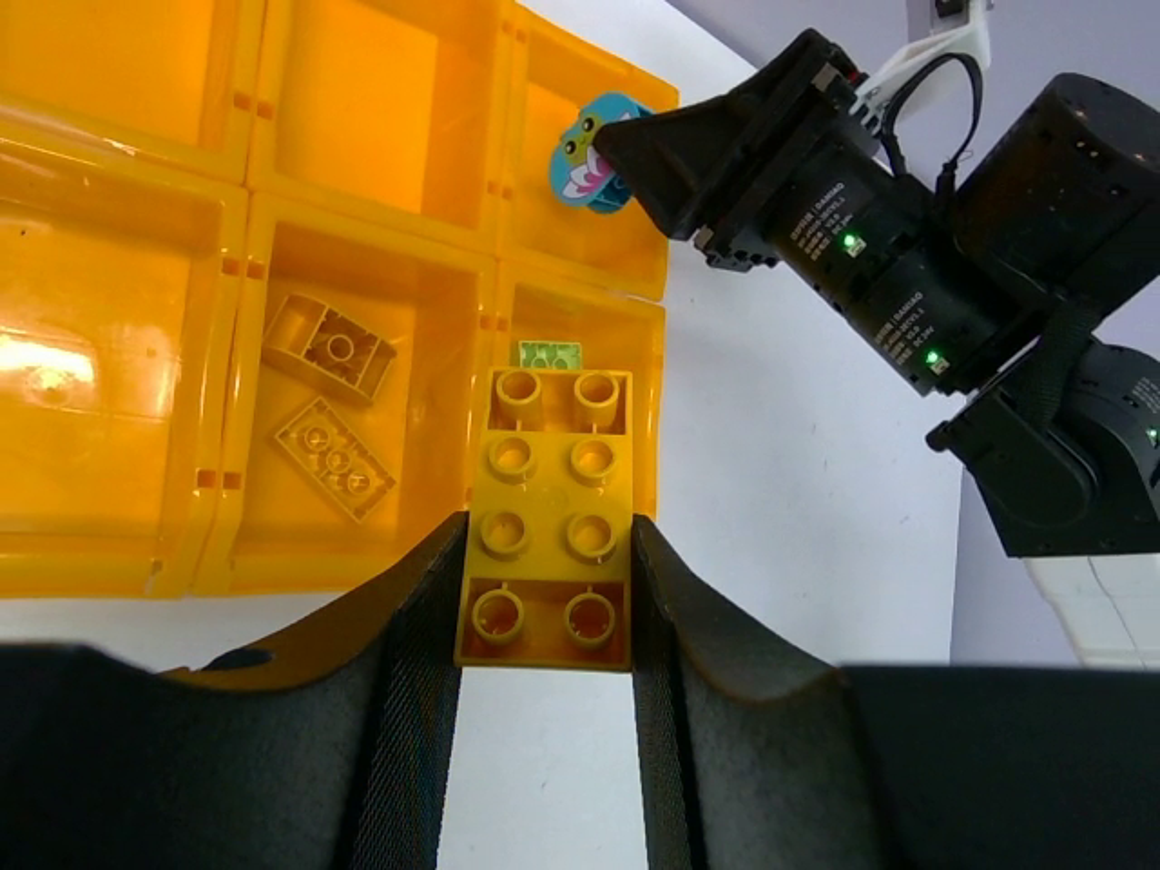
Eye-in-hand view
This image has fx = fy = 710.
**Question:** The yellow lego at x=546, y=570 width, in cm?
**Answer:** Around 3.0 centimeters

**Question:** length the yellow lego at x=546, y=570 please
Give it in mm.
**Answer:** Around 60 millimeters

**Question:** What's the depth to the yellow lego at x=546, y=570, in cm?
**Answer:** Around 13.0 centimeters

